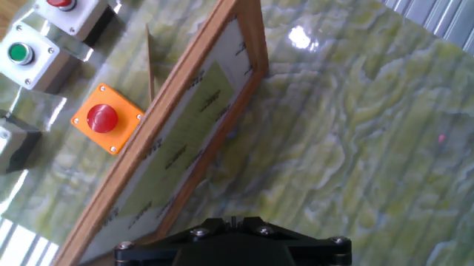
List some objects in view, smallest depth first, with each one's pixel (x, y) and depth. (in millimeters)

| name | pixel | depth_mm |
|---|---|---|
| wooden picture frame | [149, 123] | 256 |
| orange box red button | [106, 117] | 469 |

